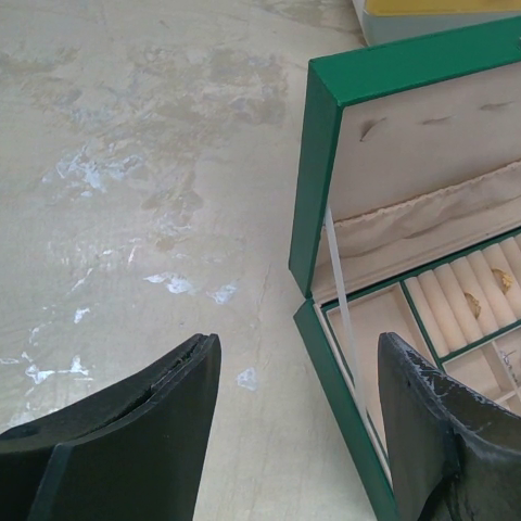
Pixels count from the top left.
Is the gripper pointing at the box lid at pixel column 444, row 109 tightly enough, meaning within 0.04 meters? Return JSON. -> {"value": false}
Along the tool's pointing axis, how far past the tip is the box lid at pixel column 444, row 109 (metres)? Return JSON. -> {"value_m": 0.147}
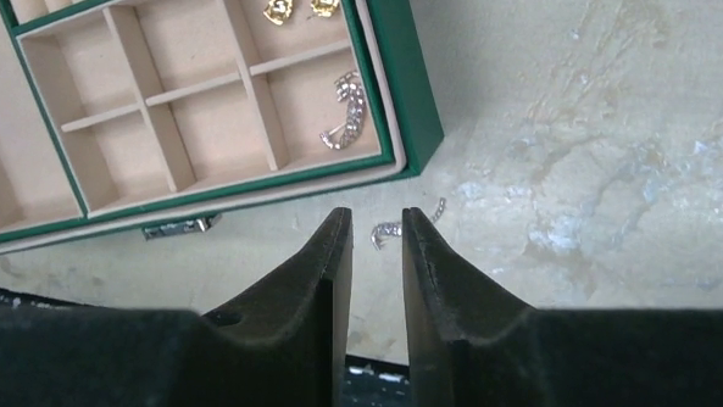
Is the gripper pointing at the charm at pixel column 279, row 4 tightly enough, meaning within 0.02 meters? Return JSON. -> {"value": false}
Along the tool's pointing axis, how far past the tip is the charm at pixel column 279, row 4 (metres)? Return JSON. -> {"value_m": 0.092}
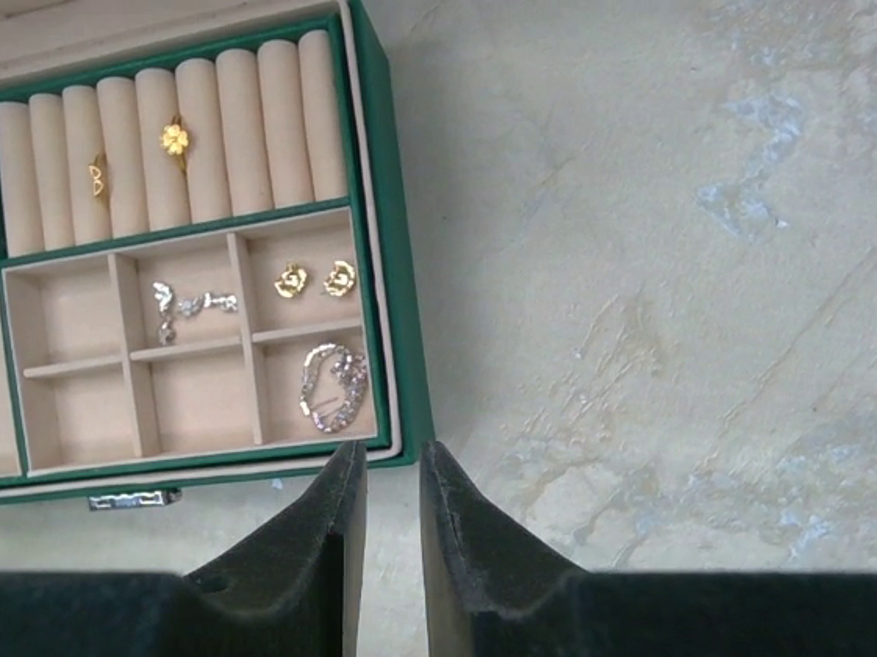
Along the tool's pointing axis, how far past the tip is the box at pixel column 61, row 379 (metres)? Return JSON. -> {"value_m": 0.094}
